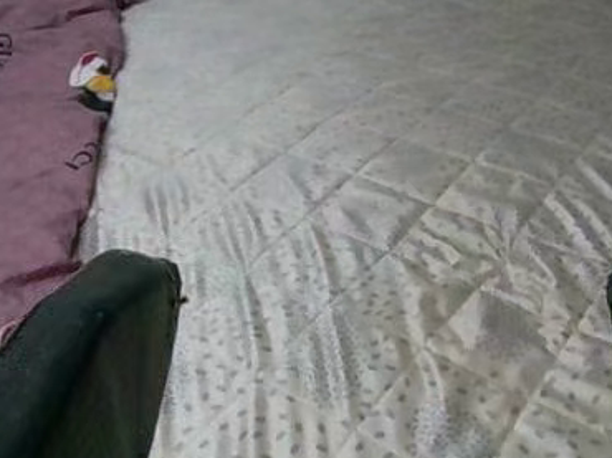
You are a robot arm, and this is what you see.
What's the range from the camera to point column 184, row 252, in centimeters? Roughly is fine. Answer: Close to 65 cm.
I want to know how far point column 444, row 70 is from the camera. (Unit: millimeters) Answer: 927 mm.
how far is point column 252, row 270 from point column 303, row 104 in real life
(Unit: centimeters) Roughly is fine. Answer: Just about 31 cm.
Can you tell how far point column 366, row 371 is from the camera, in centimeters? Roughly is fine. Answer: It's 53 cm away.
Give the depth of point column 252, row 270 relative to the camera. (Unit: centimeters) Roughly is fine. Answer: 62 cm, roughly.
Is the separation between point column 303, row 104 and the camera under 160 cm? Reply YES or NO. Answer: YES
